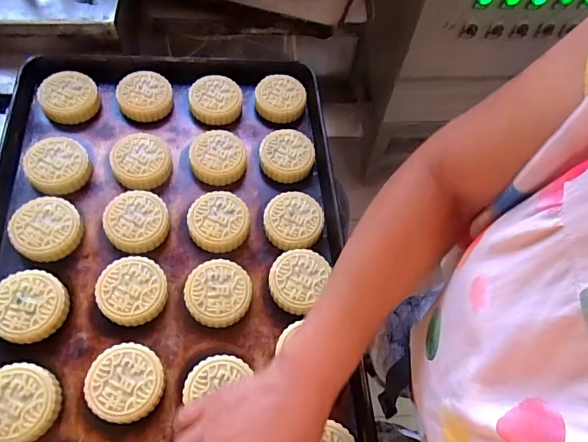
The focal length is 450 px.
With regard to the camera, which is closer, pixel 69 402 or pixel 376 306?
pixel 376 306

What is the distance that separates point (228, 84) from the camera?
62.5 cm

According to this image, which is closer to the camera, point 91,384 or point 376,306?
point 376,306

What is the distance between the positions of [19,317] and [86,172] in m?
0.183

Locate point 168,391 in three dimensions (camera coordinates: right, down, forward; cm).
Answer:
(-12.8, 17.3, 45.7)

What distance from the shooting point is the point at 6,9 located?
63.1 cm

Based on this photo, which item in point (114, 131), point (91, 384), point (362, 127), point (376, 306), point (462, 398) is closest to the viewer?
point (462, 398)

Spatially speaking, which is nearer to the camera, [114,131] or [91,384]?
[91,384]

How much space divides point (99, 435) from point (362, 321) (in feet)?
0.917

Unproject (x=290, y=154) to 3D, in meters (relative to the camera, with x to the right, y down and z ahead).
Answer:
(-0.004, -0.086, 0.582)

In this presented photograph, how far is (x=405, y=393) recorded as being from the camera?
500 millimetres

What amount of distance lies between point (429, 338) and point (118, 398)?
29.2 cm

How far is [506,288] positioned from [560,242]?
0.044m

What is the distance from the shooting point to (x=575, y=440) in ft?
0.732

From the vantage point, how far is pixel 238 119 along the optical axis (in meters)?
0.628

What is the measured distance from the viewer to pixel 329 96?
1575mm

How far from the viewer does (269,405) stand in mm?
352

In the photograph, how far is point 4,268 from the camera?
19.12 inches

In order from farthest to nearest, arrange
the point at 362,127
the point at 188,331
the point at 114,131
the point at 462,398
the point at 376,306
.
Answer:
the point at 362,127, the point at 114,131, the point at 188,331, the point at 376,306, the point at 462,398

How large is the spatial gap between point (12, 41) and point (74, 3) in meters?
0.107

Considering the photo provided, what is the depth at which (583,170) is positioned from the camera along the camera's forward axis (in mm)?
230

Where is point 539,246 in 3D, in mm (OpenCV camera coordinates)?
(136, 14, 249)

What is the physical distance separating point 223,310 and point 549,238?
1.082 ft
